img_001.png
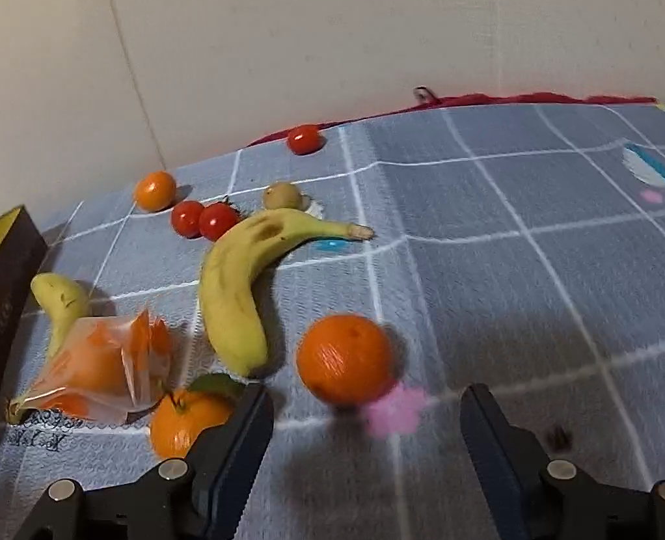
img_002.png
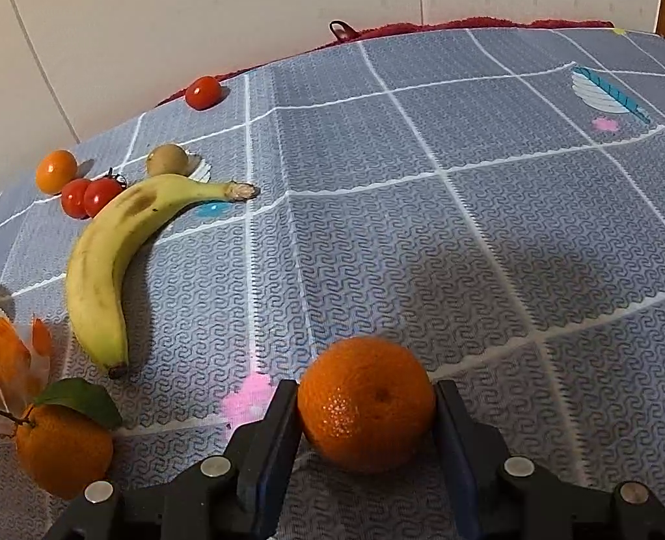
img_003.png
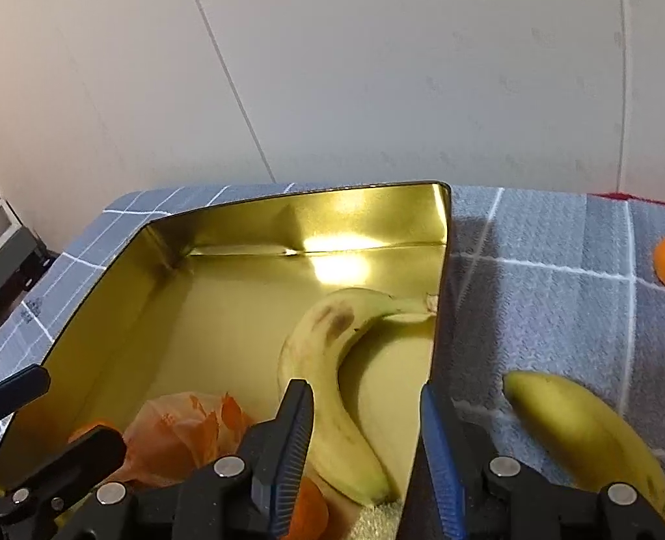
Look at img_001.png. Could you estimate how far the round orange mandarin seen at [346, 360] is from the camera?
Roughly 152 millimeters.
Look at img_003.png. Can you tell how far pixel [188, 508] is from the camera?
Roughly 61 millimeters.
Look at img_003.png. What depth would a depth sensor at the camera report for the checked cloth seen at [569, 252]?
Roughly 225 millimeters.
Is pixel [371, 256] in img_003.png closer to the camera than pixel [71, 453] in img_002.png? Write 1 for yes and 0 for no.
0
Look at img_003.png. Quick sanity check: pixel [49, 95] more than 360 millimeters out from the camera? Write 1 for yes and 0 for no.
1
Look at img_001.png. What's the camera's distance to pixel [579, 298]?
Roughly 188 millimeters.
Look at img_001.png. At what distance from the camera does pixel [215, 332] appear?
Roughly 189 millimeters.
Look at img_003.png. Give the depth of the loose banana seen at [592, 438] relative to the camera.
Roughly 119 millimeters.
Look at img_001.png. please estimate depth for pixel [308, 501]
Roughly 141 millimeters.
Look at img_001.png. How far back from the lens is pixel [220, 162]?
Roughly 385 millimeters.
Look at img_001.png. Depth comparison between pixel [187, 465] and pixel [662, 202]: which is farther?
Pixel [662, 202].
